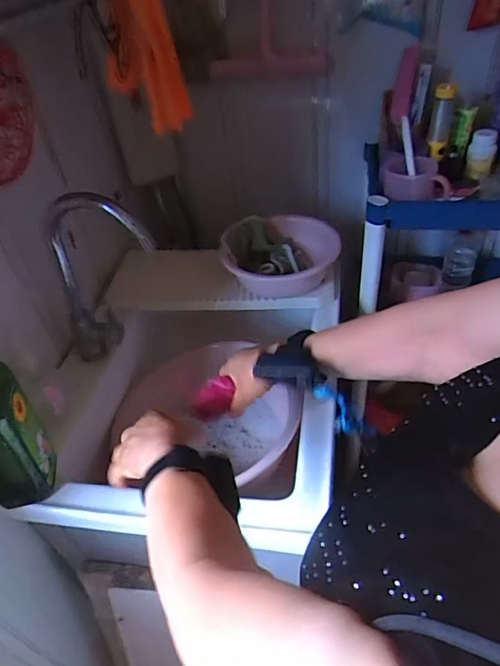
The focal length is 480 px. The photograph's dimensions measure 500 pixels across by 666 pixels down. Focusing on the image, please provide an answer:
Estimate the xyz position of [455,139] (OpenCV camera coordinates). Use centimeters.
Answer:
(39.7, -37.4, 91.8)

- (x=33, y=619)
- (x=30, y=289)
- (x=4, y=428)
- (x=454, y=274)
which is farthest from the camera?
(x=454, y=274)

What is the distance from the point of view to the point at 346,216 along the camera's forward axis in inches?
47.85

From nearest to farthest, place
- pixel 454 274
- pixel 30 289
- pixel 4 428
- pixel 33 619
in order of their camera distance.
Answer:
pixel 4 428 < pixel 30 289 < pixel 33 619 < pixel 454 274

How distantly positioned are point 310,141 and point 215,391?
708 mm

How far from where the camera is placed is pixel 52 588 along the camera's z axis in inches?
37.71

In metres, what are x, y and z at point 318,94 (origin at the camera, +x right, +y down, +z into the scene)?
(0.146, -0.505, 1.008)

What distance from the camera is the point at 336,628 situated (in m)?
0.199

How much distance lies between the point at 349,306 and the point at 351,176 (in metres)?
0.314

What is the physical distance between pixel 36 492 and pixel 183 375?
362mm

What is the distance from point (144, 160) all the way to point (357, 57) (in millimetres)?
485

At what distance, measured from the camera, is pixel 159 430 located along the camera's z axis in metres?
0.494

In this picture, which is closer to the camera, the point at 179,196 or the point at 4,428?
the point at 4,428

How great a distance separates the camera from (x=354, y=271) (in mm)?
1150

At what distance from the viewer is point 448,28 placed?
0.894 meters

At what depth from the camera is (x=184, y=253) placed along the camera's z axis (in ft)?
3.479

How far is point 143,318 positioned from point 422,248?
0.728 m

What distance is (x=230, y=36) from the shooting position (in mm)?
1003

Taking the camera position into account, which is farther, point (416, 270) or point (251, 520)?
point (416, 270)

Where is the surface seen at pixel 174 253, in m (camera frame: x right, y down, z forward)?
(-0.167, -0.175, 1.053)

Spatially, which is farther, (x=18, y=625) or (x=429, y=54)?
(x=429, y=54)

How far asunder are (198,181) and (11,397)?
2.377 feet

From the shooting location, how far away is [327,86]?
3.264 feet
